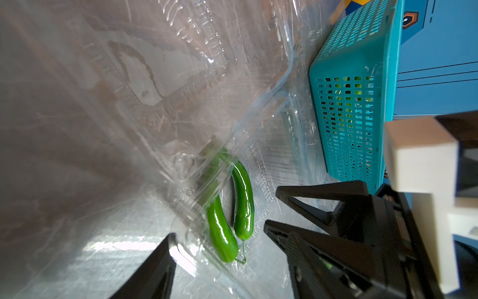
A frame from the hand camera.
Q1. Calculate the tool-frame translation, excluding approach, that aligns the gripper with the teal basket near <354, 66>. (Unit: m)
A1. right by 0.16 meters and up by 0.08 meters

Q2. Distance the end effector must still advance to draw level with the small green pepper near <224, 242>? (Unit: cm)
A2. 4 centimeters

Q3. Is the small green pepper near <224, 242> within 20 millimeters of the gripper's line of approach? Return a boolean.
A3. false

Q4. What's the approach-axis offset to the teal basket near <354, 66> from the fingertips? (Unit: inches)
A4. 7 inches

